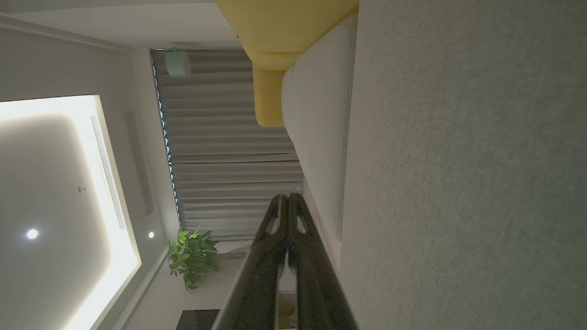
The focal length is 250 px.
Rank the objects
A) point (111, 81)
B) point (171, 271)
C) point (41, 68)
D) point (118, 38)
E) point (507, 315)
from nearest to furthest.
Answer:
point (507, 315)
point (41, 68)
point (118, 38)
point (111, 81)
point (171, 271)

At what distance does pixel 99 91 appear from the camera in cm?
274.5

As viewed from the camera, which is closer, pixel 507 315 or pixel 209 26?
pixel 507 315

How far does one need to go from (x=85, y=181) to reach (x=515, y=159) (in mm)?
3296

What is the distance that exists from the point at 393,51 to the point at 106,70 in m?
3.60

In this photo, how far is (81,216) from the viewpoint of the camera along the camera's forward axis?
241.9cm

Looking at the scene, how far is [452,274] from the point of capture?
6.21 inches

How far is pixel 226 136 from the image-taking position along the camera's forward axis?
3797 mm

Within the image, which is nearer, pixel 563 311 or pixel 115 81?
pixel 563 311

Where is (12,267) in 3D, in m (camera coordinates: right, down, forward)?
(-2.104, 0.758, 1.680)

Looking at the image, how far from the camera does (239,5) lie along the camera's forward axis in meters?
0.64

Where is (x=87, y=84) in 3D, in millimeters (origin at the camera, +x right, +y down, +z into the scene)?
(-2139, -838, 2568)

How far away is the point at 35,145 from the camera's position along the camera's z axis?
1.97 meters

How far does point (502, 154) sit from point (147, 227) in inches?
166.81

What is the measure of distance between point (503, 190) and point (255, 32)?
1.01 meters

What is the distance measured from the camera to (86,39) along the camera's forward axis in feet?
7.87

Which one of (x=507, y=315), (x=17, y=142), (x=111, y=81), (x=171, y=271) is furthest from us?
(x=171, y=271)

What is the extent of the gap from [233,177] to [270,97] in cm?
163.5

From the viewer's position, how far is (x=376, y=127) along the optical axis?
27.3cm

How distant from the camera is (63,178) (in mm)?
2230

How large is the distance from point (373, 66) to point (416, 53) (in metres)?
0.09

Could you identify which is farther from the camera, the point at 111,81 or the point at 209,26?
the point at 111,81

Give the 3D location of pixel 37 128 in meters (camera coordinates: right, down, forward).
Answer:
(-2.139, -0.314, 1.996)
